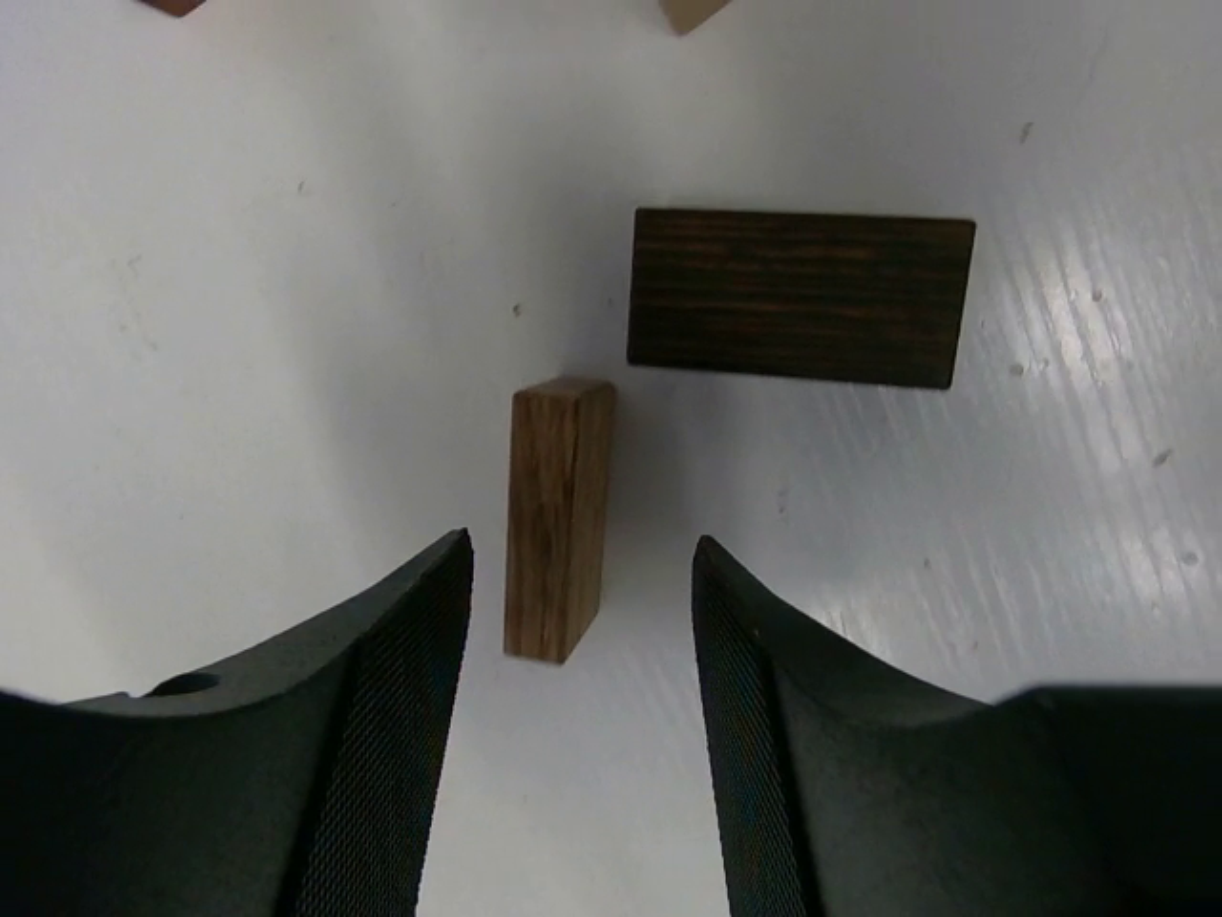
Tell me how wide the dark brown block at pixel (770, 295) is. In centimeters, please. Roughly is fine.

I'd estimate 3 centimeters.

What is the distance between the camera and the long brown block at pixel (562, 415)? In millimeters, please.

Estimated at 151 millimeters.

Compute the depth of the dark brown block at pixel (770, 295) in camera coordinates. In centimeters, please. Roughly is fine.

Estimated at 14 centimeters.

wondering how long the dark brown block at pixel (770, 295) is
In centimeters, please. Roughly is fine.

I'd guess 6 centimeters.

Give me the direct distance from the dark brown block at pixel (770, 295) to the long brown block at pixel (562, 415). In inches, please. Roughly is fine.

Around 2 inches, point to point.

